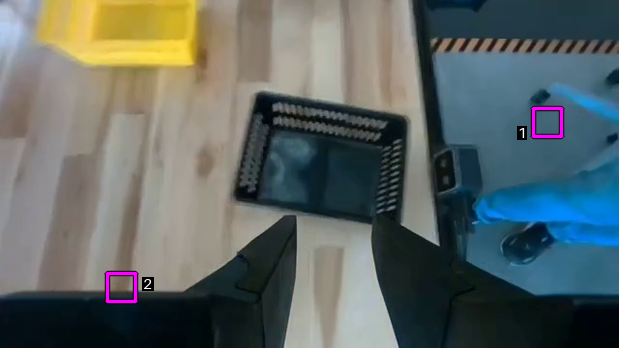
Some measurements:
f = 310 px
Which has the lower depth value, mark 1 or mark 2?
Closer: mark 2
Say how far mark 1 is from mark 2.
Just about 64.4 inches.
